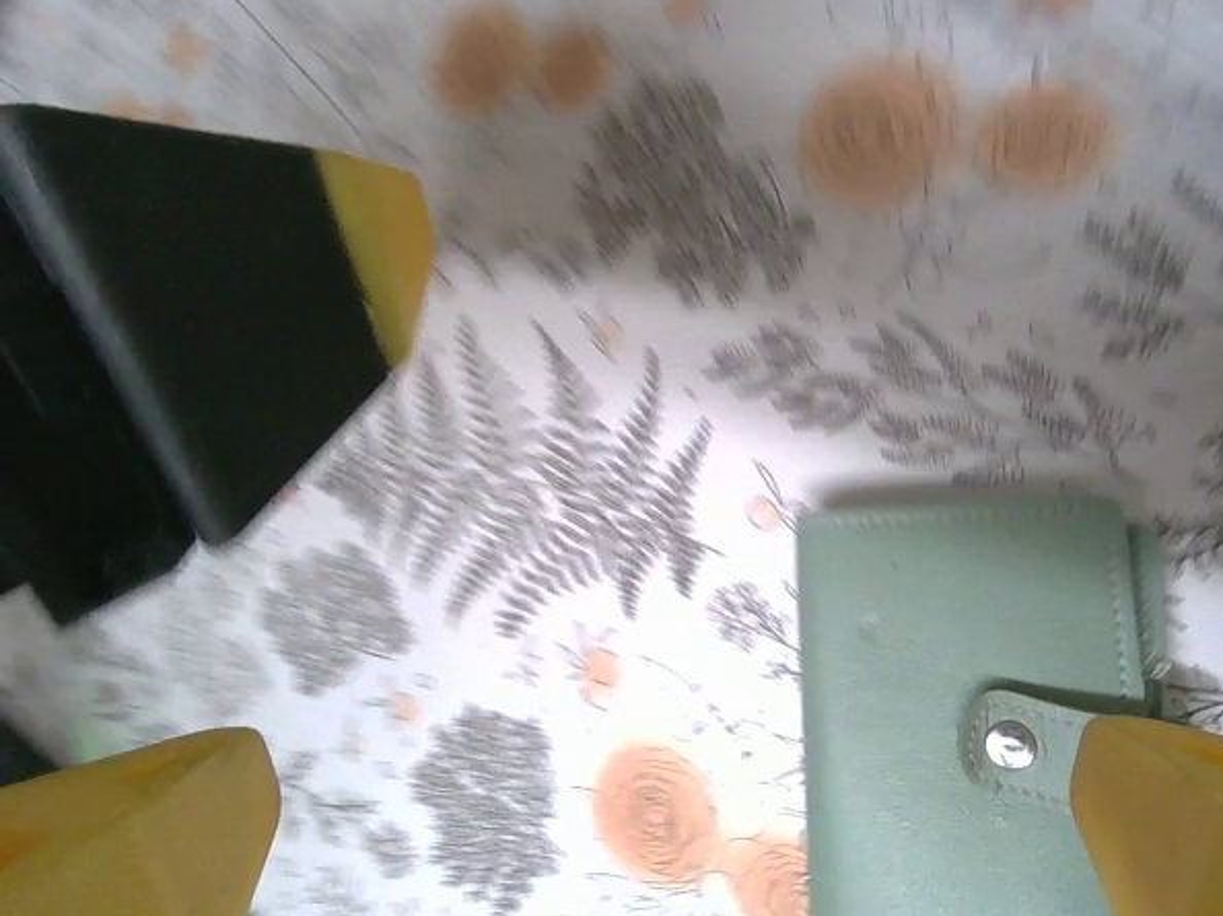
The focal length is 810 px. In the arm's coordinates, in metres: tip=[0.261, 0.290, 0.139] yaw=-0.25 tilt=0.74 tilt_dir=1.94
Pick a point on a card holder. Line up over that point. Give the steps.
Card holder: at (937, 723)
Where the gripper would land: (889, 661)
Gap right in the image ≈ 0.010 m
Gap up in the image ≈ -0.013 m
Image right, in the arm's axes = (cos(yaw), sin(yaw)) = (cos(-0.25), sin(-0.25)) = (0.969, -0.247)
Image up, in the arm's axes = (-sin(yaw), cos(yaw)) = (0.247, 0.969)
Move = gap right * image right + gap up * image up = 0.010 * (0.969, -0.247) + (-0.013) * (0.247, 0.969) = (0.006, -0.015) m
Goal = tip + move = (0.261, 0.290) + (0.006, -0.015) = (0.267, 0.275) m
Length of the move = sqrt(0.006^2 + (-0.015)^2) = 0.016 m
Already lined up (within 0.02 m)? 0.016 < 0.02, so yes
